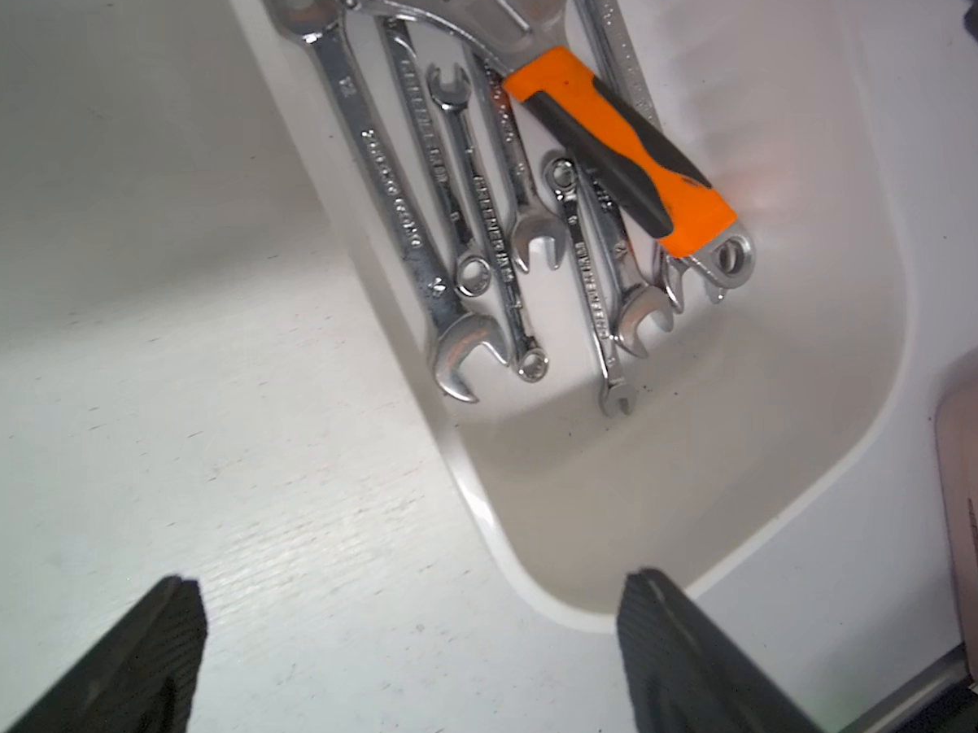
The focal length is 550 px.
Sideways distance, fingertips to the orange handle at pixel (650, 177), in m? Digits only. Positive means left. -0.08
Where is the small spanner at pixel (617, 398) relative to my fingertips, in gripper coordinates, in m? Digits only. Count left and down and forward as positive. [-0.08, 0.05, 0.11]
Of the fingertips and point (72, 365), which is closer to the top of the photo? point (72, 365)
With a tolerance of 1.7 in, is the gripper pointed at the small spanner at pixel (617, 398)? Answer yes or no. no
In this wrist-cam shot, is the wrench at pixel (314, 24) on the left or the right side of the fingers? left
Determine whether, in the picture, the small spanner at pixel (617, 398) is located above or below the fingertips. above
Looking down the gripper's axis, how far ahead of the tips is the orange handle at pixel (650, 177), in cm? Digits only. 12
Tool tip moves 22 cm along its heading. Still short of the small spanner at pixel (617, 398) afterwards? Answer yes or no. no
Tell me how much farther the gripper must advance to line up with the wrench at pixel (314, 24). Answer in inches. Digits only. 5
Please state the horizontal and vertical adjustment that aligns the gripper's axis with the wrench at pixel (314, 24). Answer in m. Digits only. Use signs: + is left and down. [0.03, -0.08]
